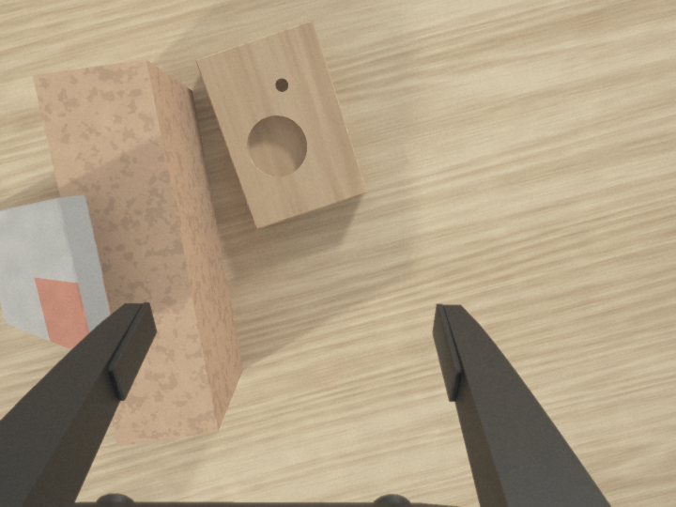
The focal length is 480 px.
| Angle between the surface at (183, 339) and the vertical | 90° |
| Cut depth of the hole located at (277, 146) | 0.006 metres |
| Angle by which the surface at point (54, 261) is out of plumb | 46° |
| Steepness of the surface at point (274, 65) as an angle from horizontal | 0° |
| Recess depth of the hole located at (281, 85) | 0.006 metres |
